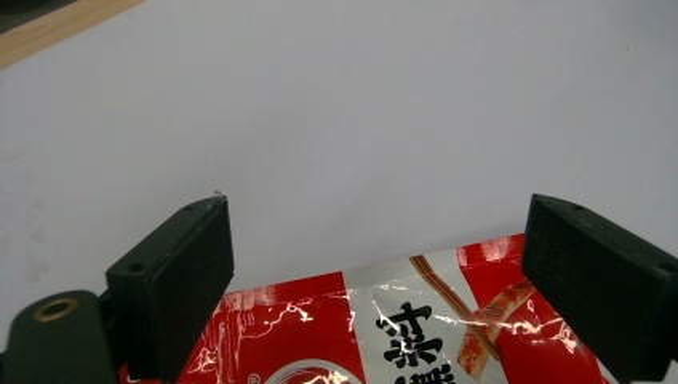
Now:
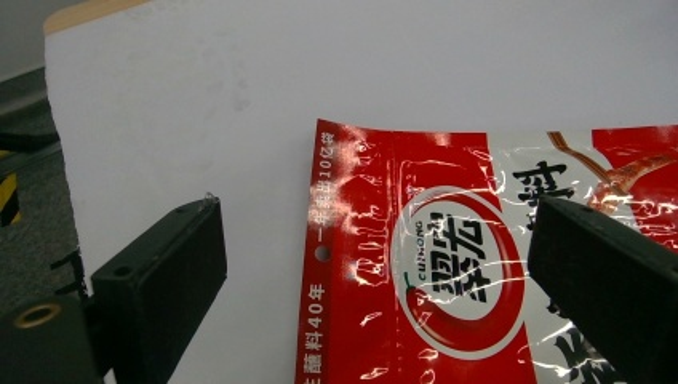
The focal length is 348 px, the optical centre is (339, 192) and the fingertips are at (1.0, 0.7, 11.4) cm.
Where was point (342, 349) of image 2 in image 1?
out of view
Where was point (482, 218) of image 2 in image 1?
out of view
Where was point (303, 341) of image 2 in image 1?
out of view
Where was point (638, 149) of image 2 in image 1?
[503, 274]
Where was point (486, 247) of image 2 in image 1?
out of view
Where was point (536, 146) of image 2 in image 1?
[399, 280]
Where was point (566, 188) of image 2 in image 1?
[434, 338]
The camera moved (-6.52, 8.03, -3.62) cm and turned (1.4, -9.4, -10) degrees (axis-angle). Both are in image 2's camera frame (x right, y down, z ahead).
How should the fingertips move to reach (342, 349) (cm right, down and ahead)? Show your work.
Match in image 1: out of view, so can't triangulate
Estimated depth ≈ 15.2 cm
Right of the camera = (x - centre x) * depth / focal length = (342 - 339) * 15.2 / 348 = 0.1 cm
Down from the camera = (y - centre y) * depth / focal length = (349 - 192) * 15.2 / 348 = 6.9 cm
From the fingertips = (right, down, depth) - fingertips = (0.1, 6.9, 15.2) - (1.0, 0.7, 11.4) = (-0.9, 6.2, 3.8) cm
Is that point where the fingertips would close? no
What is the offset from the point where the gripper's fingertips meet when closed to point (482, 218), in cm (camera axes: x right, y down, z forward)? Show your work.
Match in image 1: out of view, so can't triangulate
Estimated depth ≈ 18.1 cm
Right of the camera = (x - centre x) * depth / focal length = (482 - 339) * 18.1 / 348 = 7.4 cm
Down from the camera = (y - centre y) * depth / focal length = (218 - 192) * 18.1 / 348 = 1.4 cm
From the fingertips = (right, down, depth) - fingertips = (7.4, 1.4, 18.1) - (1.0, 0.7, 11.4) = (6.4, 0.7, 6.7) cm
Is that point where the fingertips would close? no
